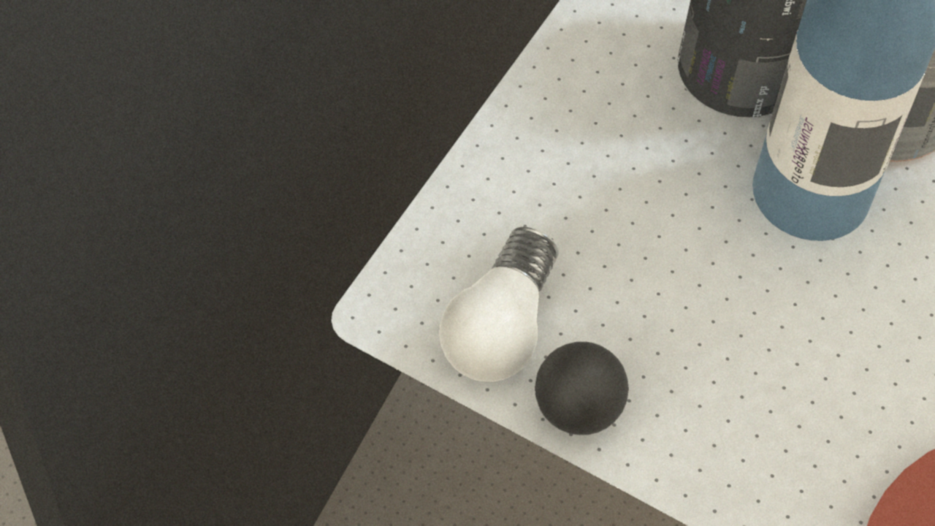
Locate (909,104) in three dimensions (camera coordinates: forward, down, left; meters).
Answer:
(0.854, -0.072, -0.201)

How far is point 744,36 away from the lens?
91.0 centimetres

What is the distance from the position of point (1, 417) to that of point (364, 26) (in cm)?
34.2

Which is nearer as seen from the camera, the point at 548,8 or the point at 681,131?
the point at 681,131

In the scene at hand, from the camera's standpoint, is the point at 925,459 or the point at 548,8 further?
the point at 548,8

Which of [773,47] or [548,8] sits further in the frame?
[548,8]

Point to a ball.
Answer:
(581, 388)

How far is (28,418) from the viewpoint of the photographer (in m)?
0.86

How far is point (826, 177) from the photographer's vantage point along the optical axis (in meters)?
0.89

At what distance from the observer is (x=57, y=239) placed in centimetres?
81.1

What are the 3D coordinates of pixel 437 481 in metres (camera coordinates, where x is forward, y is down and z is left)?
(1.521, 0.177, 0.024)

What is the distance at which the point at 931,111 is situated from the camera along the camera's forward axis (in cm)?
91.9

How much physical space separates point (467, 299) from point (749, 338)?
0.14 m

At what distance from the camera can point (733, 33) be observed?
2.992 feet

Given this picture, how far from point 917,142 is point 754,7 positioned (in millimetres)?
119

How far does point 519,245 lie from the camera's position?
88.2 centimetres

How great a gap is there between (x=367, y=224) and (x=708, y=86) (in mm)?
384

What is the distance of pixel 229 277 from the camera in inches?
41.27
